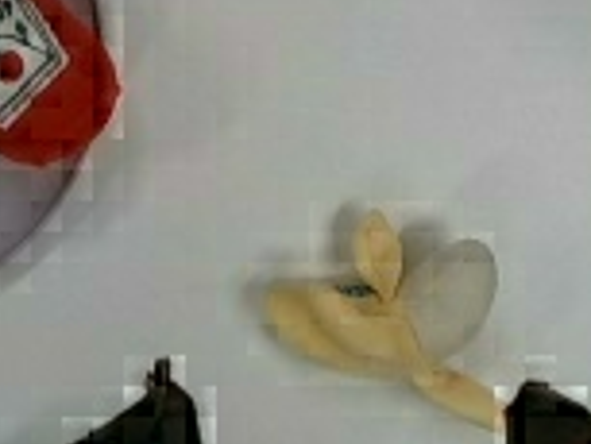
Prompt: What depth does the camera see the banana near 388,322 at (centimetres)?
Response: 56

Prompt: Find the depth of point 372,388. Give it in centimetres.
Response: 57

Prompt: Give me the direct distance from the banana near 388,322 to point 453,9. Give it in centimetres.
Response: 15

Prompt: Estimate the distance between the camera and point 453,9. Give it in centimetres.
Response: 59

Prompt: What is the depth value of point 341,1 (centimetres)?
Response: 58

Prompt: Where along the depth axis is point 283,264, counting from the camera (centimetres)?
Response: 57

Prompt: Could you work out the distance between point 372,388 and point 341,1 (centimetres)?
Response: 18

